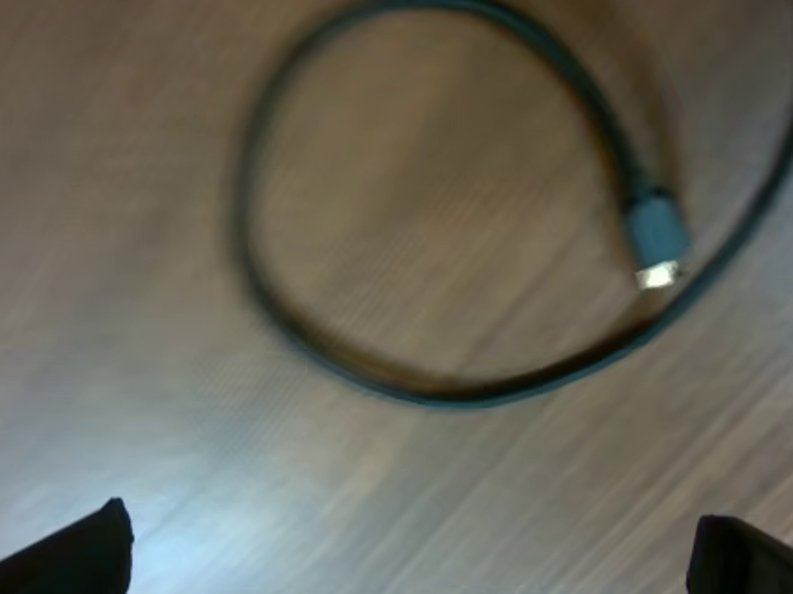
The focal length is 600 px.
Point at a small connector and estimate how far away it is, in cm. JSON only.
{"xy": [659, 241], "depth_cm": 17.7}
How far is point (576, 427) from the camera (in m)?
0.194
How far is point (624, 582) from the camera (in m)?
0.201
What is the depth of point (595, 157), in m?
0.180
